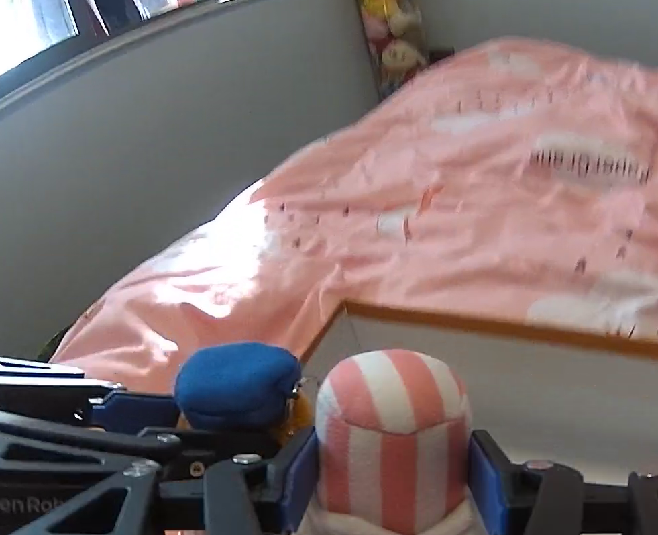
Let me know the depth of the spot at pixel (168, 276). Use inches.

22.3 inches

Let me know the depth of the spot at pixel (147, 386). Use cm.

41.8 centimetres

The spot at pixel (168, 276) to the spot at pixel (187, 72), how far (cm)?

128.9 centimetres

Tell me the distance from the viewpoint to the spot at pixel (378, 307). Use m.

0.362 metres

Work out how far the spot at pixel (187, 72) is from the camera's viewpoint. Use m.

1.612 metres

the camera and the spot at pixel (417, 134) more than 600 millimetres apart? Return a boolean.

true

